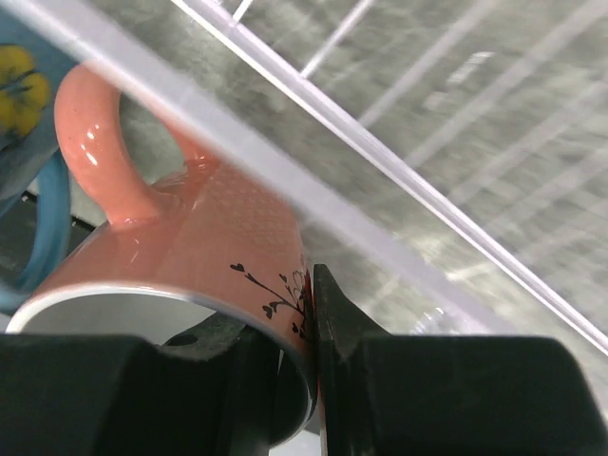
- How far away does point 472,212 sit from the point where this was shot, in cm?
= 21.6
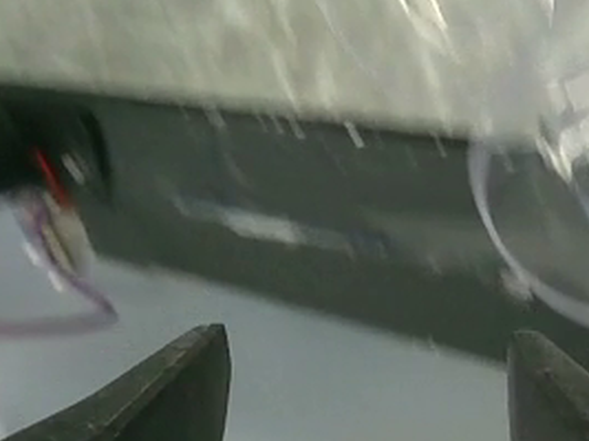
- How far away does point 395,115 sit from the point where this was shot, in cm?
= 39.8
